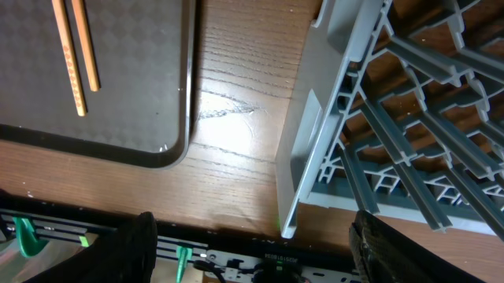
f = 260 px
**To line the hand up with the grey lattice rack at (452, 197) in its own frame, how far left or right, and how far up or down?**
right 0.210 m; down 0.093 m

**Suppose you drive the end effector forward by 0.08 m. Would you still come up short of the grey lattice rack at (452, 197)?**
yes

